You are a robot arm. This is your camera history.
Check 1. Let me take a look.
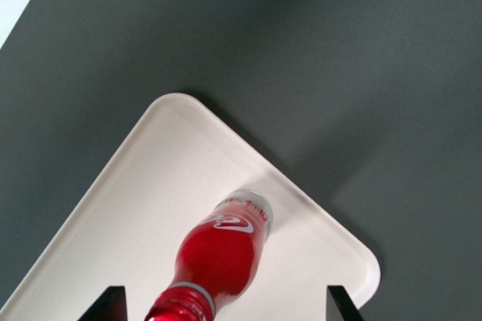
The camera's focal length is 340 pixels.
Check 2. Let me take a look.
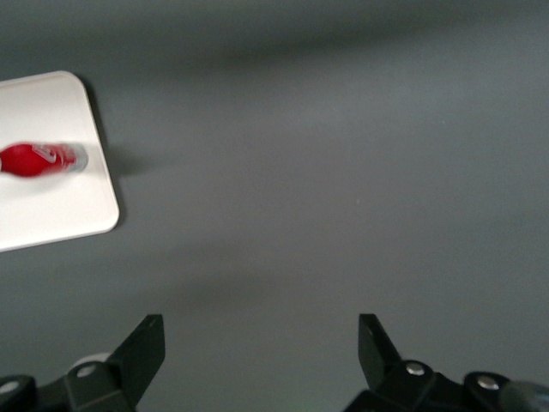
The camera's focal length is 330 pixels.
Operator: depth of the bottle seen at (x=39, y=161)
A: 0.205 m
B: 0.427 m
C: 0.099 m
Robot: B
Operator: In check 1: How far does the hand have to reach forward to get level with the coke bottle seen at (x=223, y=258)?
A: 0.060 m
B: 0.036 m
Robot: B
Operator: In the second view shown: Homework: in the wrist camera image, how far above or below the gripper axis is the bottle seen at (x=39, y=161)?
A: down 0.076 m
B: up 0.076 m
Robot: B
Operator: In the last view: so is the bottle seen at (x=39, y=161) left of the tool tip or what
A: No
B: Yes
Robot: B
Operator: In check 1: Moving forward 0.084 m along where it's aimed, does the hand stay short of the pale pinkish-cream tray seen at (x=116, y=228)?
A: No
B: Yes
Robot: B
